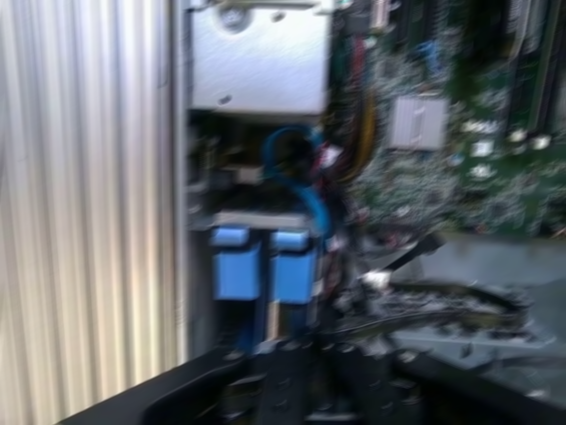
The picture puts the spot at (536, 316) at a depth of 279 millimeters.
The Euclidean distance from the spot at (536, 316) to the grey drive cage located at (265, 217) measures 248 millimeters.
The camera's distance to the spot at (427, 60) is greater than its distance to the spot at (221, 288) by 92 millimeters.
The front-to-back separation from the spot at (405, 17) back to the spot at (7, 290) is 98 millimeters.
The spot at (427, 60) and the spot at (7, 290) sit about 469 millimeters from each other.
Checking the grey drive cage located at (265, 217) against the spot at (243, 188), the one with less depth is the grey drive cage located at (265, 217).
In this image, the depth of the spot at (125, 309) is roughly 368 millimeters.
